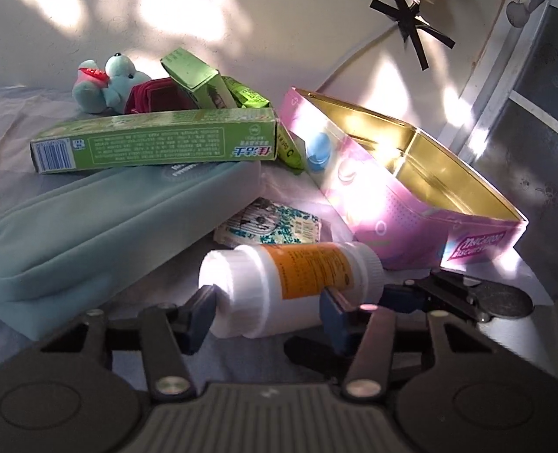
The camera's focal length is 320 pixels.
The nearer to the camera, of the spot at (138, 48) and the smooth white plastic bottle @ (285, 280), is the smooth white plastic bottle @ (285, 280).
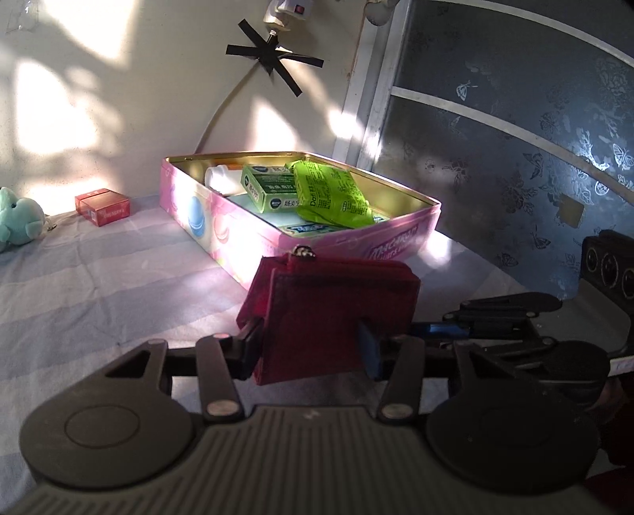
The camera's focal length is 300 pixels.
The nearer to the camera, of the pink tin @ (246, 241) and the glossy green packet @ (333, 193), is the pink tin.
